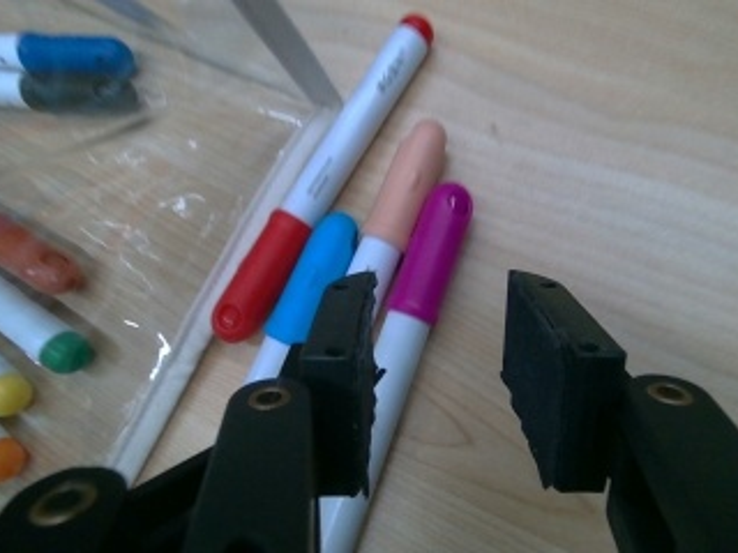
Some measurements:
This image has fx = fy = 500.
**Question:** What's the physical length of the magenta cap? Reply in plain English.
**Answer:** Estimated 1.8 inches.

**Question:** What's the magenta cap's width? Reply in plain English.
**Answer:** Close to 0.6 inches.

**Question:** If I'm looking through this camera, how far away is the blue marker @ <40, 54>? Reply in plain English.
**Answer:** Somewhere near 8.0 inches.

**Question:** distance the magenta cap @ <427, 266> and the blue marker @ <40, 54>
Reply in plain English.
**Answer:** The distance is about 7.3 inches.

